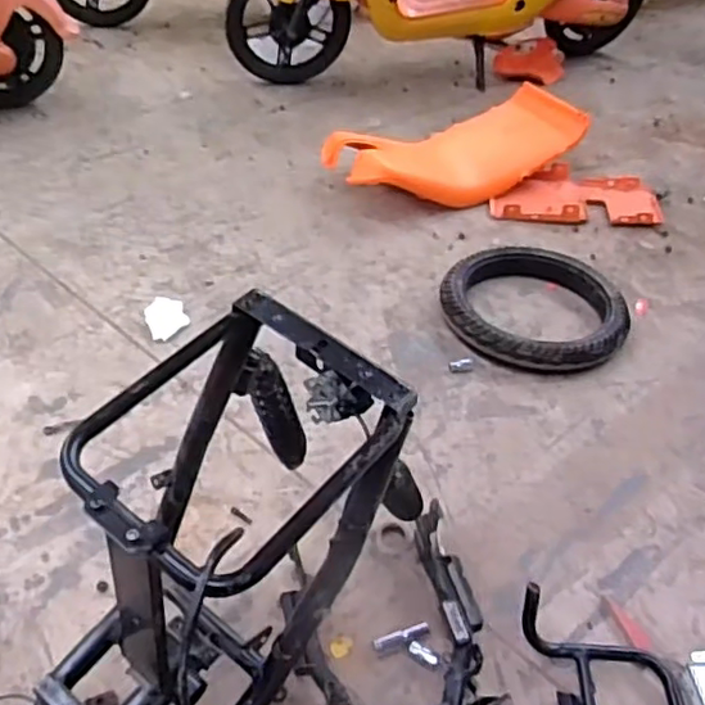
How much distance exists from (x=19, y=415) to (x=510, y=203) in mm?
1218

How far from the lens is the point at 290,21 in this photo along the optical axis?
221.8 centimetres

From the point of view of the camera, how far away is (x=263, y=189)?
186.3 centimetres

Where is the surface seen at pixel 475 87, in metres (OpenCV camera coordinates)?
(0.404, -0.867, 2.440)

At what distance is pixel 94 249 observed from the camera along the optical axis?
1621 millimetres

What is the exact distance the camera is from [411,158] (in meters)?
1.83

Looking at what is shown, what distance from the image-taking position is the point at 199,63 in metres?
2.44

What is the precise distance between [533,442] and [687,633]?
37.7cm

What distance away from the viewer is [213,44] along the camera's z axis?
2.64m

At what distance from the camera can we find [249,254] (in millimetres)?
1648

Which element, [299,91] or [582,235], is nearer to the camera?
[582,235]

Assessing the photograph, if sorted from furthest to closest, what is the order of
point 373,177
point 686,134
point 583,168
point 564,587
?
point 686,134 → point 583,168 → point 373,177 → point 564,587

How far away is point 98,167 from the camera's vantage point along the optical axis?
75.92 inches

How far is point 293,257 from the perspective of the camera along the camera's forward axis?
1630mm

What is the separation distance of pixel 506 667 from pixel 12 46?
1946 millimetres

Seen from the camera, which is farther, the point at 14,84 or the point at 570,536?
the point at 14,84

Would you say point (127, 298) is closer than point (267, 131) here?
Yes

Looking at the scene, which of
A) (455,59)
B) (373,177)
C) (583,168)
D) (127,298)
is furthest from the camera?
(455,59)

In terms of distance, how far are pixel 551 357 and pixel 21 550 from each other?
0.93 metres

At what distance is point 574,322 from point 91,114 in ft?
4.83

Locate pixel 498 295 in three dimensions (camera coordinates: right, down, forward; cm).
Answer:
(30.8, -11.9, 156.9)

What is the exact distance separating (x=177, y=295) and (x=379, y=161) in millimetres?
609

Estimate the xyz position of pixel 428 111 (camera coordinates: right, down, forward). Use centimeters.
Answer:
(23.6, -75.3, 232.2)
